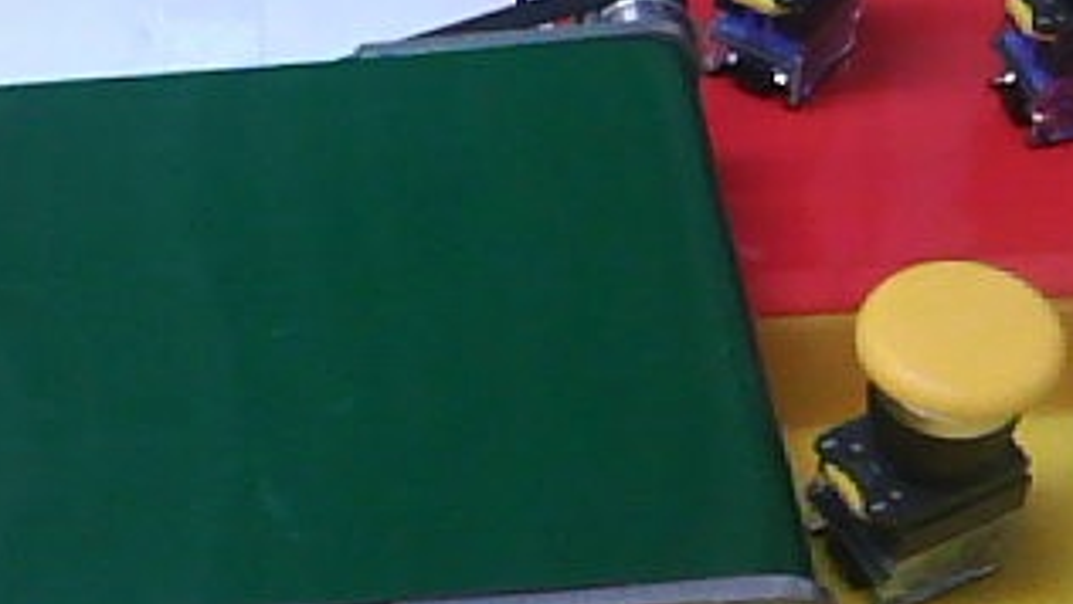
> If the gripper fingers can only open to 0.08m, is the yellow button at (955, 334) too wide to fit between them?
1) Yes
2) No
2
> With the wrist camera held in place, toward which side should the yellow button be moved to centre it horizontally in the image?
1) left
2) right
1
